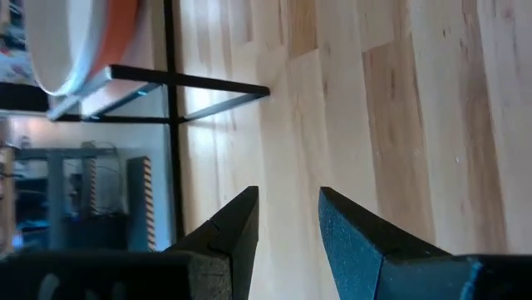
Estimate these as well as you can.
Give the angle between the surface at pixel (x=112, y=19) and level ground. 61 deg
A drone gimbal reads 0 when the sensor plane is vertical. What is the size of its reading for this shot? 49 deg
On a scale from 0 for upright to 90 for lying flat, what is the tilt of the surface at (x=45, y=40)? 40 deg
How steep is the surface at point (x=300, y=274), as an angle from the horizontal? 0 deg
